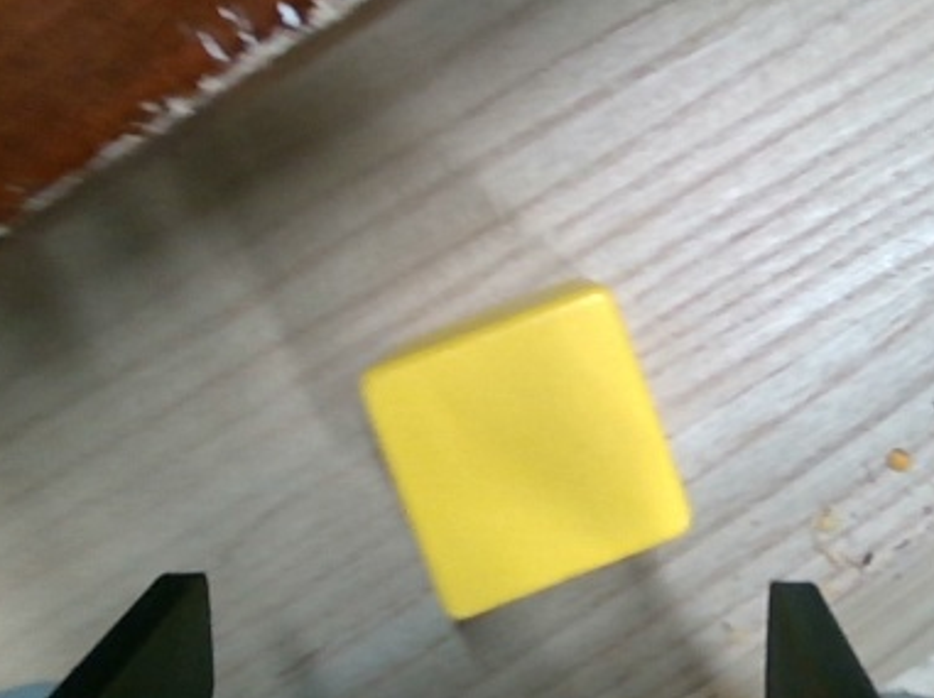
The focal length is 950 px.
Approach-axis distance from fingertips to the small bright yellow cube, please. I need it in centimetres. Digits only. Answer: 1.2
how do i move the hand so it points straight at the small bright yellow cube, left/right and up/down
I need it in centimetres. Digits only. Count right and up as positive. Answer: (+0.3, +2.8)
